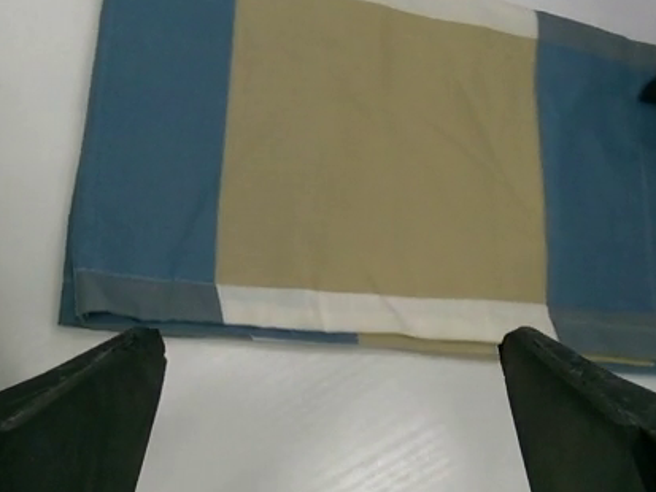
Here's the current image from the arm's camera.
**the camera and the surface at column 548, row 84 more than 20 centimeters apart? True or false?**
True

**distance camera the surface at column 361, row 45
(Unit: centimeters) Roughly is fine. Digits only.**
40

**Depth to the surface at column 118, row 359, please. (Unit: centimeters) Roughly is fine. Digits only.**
13

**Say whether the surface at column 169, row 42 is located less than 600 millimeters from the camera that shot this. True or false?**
True

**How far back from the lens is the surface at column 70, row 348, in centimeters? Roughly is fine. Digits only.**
31

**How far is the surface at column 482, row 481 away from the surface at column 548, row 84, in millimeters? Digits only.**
272

